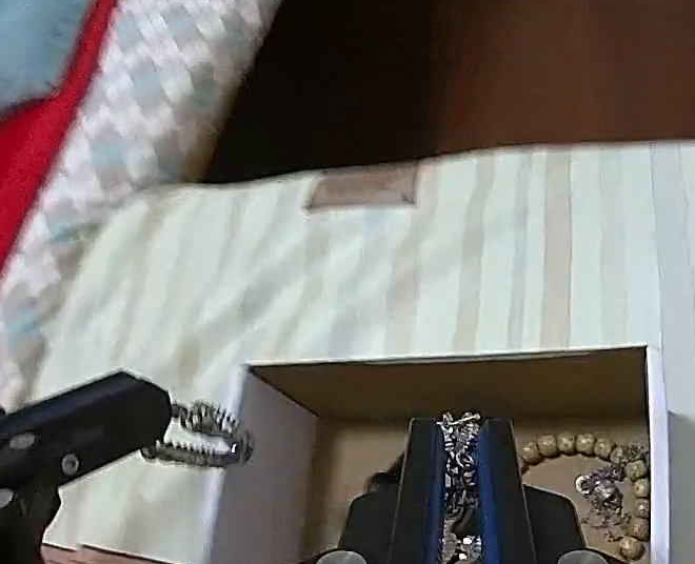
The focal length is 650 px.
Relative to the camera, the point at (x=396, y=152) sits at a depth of 106 cm.
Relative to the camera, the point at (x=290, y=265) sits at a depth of 40 cm.
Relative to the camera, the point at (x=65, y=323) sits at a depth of 47 cm.
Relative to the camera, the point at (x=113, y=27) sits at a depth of 66 cm.
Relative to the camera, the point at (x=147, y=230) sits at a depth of 48 cm.
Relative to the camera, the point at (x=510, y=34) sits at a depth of 110 cm.
